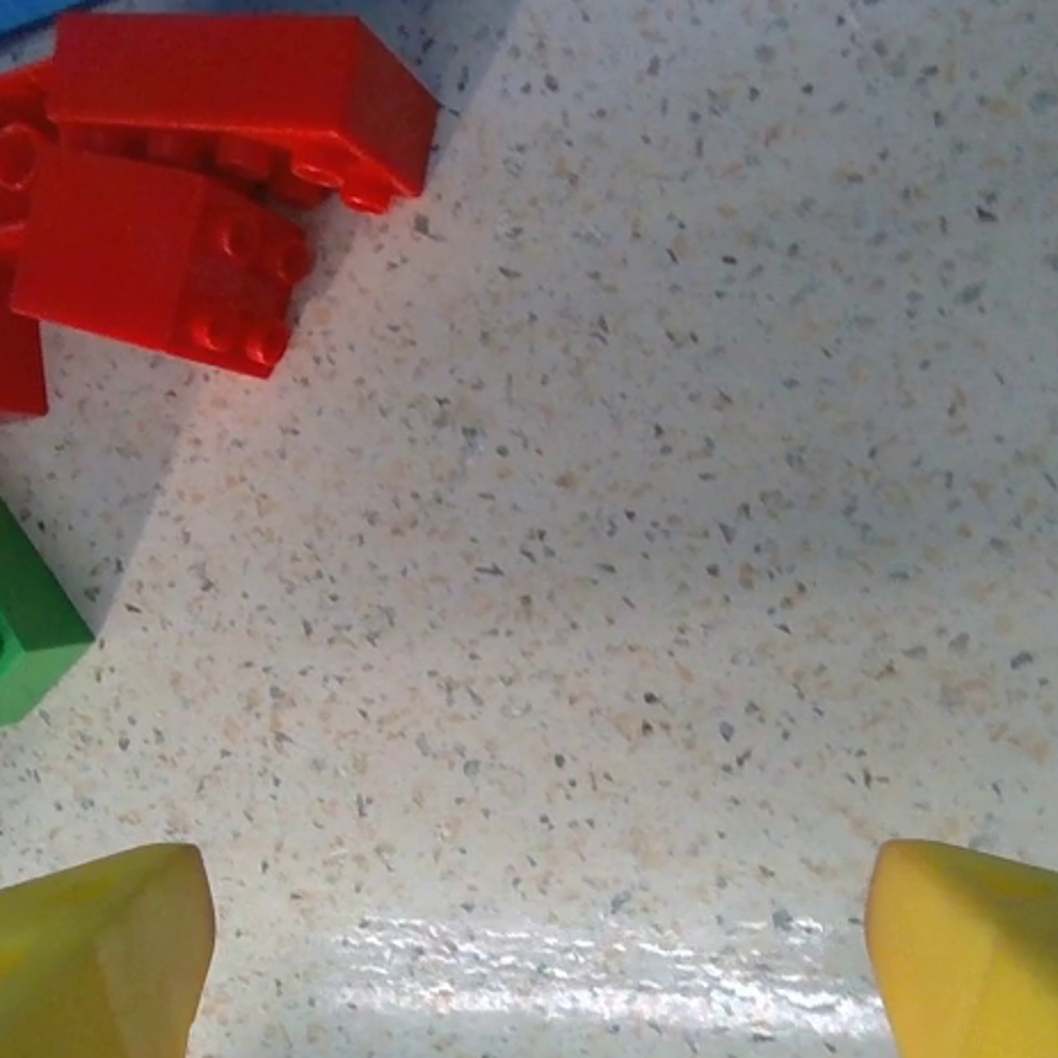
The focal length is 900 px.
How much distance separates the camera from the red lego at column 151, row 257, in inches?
6.2
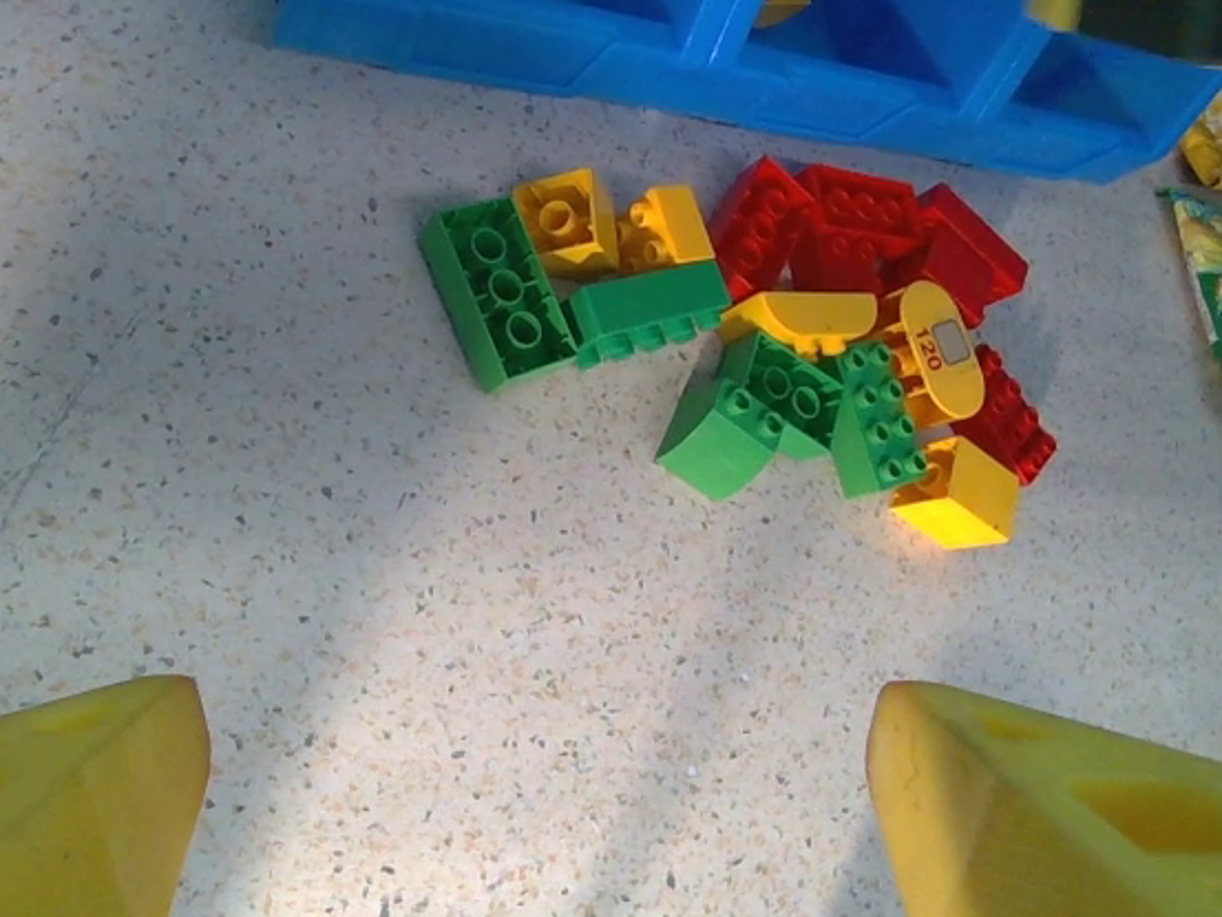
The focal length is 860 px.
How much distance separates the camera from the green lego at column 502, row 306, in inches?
11.7
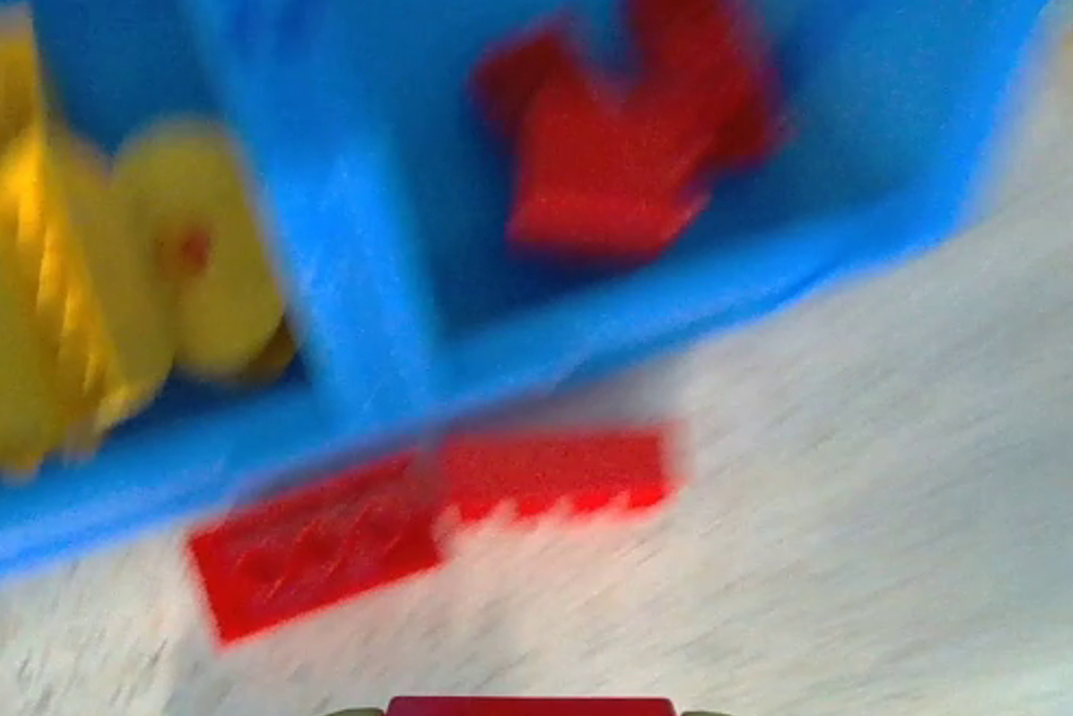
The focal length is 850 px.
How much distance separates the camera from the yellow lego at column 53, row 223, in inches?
7.7
